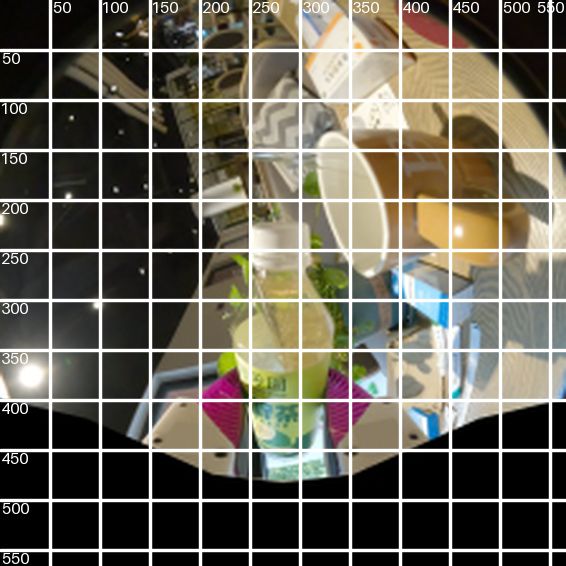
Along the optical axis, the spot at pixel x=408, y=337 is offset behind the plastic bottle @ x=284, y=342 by 188 millimetres.
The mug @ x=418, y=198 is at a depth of 77 millimetres.
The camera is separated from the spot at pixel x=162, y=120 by 3896 millimetres.
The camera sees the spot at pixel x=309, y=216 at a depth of 1238 millimetres.
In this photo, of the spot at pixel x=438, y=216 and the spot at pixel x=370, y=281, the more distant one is the spot at pixel x=370, y=281.
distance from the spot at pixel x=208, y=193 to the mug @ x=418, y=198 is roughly 5096 millimetres
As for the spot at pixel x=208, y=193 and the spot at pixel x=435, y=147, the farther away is the spot at pixel x=208, y=193.
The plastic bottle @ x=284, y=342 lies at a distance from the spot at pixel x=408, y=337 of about 268 millimetres.
